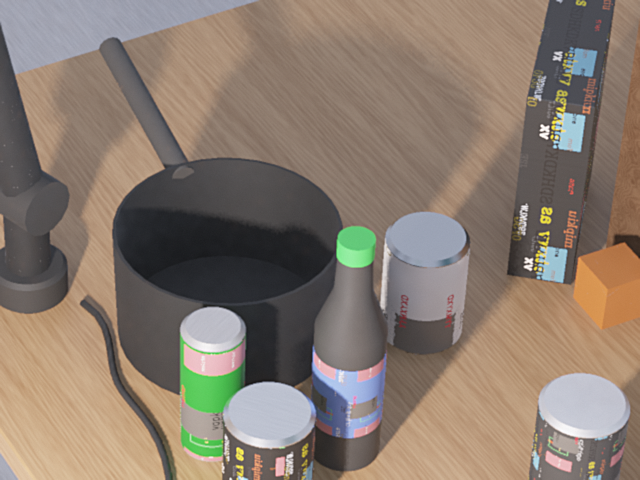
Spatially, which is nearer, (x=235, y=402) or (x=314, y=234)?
(x=235, y=402)

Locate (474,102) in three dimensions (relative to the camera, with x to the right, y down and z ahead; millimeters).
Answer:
(155, -138, 2453)

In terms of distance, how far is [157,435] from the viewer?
206.5cm

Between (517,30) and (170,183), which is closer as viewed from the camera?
(170,183)

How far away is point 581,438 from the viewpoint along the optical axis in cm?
194.2

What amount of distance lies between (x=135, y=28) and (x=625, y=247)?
1.802 metres

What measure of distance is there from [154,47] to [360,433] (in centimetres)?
63.4

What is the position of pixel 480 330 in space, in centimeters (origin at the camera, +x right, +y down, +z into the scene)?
(14.4, 8.1, 219.1)

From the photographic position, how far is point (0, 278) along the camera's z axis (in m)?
2.170

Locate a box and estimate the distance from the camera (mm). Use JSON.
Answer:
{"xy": [559, 139], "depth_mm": 2140}

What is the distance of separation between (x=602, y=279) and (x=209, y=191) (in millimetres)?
362

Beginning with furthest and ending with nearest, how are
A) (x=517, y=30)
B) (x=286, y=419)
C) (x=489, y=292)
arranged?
1. (x=517, y=30)
2. (x=489, y=292)
3. (x=286, y=419)

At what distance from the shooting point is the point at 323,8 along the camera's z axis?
8.430 ft

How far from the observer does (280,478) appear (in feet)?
6.375

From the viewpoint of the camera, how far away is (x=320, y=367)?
198.9 cm

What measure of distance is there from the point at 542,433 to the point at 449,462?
12.3 centimetres

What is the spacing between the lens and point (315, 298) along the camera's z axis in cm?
207.5

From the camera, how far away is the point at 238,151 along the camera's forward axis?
2378 millimetres

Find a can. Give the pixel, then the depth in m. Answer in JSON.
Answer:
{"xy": [209, 377], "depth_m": 1.984}
